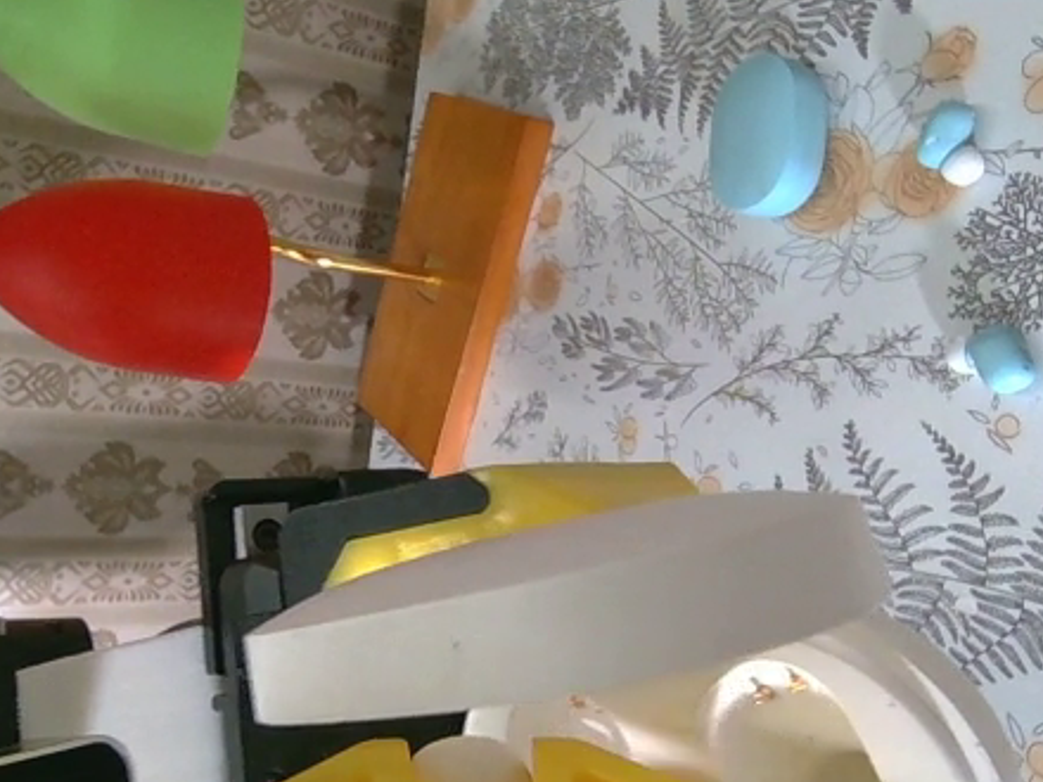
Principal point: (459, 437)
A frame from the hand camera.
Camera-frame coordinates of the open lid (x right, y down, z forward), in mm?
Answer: (11, 16, 89)
